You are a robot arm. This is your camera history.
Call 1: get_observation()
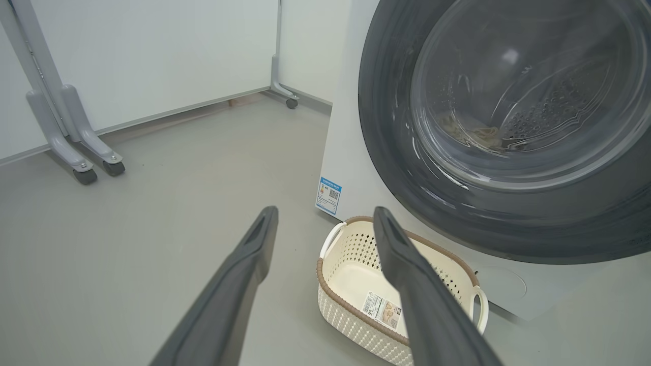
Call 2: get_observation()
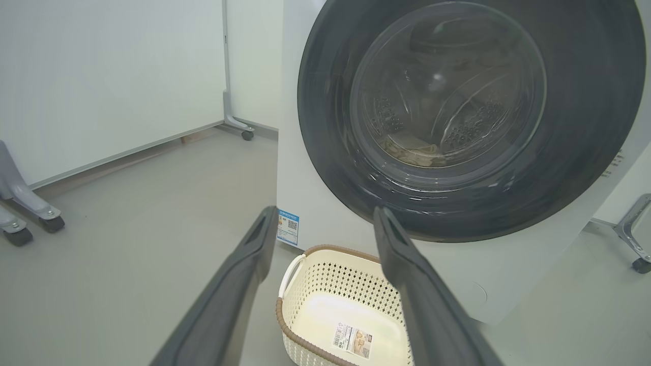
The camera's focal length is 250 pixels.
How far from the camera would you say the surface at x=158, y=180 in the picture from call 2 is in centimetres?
98.1 centimeters

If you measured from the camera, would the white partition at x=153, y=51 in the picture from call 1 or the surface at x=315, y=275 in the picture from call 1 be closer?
The surface at x=315, y=275 in the picture from call 1

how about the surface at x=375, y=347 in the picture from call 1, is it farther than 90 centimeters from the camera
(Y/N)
N

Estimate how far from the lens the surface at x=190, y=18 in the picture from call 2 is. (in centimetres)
102.8 centimeters

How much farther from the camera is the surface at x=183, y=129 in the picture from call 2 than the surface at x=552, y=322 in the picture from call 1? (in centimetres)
61.3 centimeters

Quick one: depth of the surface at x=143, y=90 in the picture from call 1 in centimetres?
90.5 centimeters

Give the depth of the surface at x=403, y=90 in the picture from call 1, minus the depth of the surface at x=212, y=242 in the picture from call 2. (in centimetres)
-26.9 centimeters

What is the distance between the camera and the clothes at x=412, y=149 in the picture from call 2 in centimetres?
48.6 centimeters

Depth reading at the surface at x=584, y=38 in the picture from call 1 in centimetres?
31.1 centimeters

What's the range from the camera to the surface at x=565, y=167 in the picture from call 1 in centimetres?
37.5 centimeters

